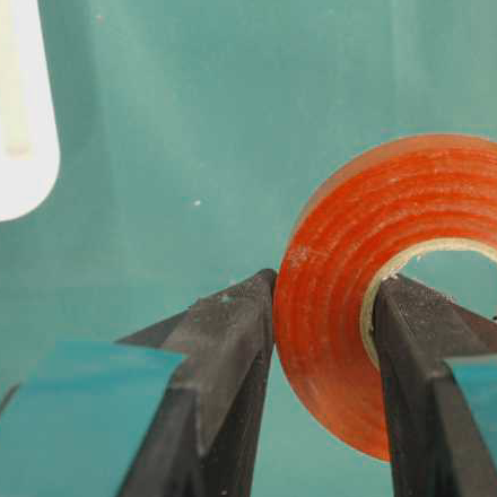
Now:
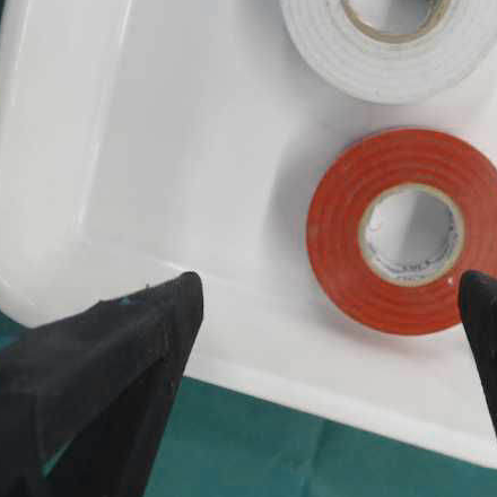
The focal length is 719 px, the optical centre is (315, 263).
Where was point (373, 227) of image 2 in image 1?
out of view
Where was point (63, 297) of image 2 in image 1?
out of view
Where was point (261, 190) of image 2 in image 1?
out of view
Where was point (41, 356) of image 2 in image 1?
on the gripper
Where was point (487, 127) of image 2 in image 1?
out of view
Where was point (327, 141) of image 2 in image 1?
out of view
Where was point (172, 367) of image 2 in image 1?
on the gripper
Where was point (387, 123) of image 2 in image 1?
out of view
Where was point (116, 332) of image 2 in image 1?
on the gripper
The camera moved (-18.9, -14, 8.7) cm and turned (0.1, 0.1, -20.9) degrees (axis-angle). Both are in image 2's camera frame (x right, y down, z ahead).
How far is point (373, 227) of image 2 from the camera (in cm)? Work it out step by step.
Same point in image 1: out of view, so can't triangulate
Depth by eye ≈ 27.0 cm
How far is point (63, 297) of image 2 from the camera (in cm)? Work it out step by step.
Same point in image 1: out of view, so can't triangulate
Depth by eye ≈ 25.3 cm
